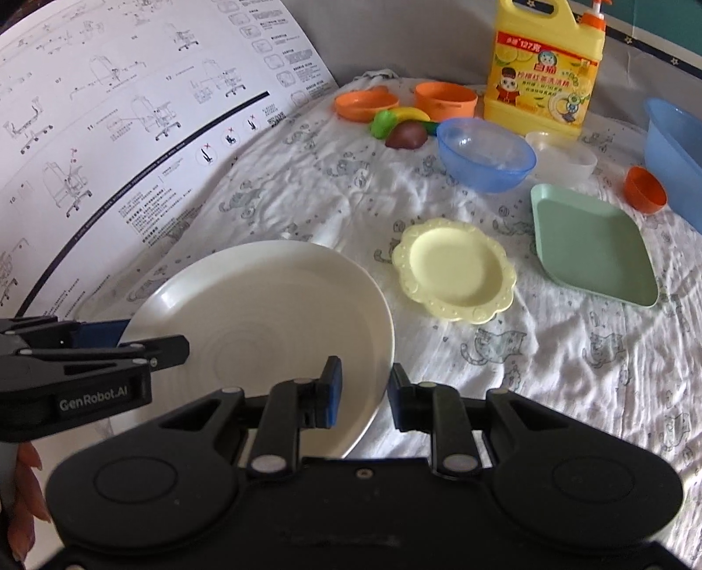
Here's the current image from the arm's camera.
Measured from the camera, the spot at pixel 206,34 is 14.6 inches away.
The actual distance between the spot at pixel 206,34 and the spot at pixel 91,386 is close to 22.3 inches.
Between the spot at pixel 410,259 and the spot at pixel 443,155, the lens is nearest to the spot at pixel 410,259.
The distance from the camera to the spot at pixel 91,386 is 3.4 inches.
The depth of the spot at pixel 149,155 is 12.8 inches.
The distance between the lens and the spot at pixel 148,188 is 12.8 inches.
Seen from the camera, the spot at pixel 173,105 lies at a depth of 13.5 inches.
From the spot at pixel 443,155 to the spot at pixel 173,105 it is 14.6 inches.
